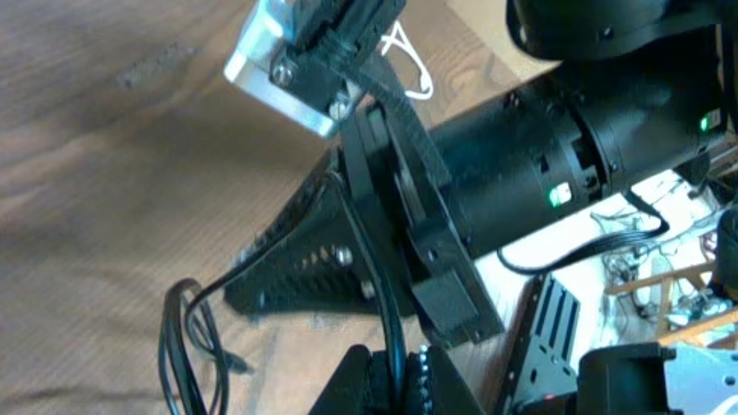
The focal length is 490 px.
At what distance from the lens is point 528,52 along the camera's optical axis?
0.165 m

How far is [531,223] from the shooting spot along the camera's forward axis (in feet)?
0.588

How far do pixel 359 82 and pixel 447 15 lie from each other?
2.273 feet

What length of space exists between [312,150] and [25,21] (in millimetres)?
246

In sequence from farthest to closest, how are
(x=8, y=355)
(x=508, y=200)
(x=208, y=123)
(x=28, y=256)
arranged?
(x=208, y=123), (x=28, y=256), (x=8, y=355), (x=508, y=200)

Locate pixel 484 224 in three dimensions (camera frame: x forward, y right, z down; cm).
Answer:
(17.7, 4.2, 0.6)

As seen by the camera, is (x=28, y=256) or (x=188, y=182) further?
(x=188, y=182)

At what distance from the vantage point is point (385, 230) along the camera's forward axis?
0.164 metres

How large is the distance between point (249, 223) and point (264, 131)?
0.101m

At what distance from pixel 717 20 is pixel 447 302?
0.120 metres

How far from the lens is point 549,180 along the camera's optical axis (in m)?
0.171

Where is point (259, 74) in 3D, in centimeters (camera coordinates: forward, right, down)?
(14.8, -3.2, -3.9)

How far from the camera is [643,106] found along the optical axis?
16.2cm

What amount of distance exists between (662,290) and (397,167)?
7.024ft

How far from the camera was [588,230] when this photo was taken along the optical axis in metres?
0.700

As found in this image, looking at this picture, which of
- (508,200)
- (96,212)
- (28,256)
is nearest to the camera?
(508,200)

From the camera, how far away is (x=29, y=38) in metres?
0.384

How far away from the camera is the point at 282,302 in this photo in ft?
0.689

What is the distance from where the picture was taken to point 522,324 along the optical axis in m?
0.519

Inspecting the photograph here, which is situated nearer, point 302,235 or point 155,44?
point 302,235

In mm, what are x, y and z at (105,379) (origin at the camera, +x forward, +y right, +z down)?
(307, -159, 104)

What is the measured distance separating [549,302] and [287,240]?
41.9 cm
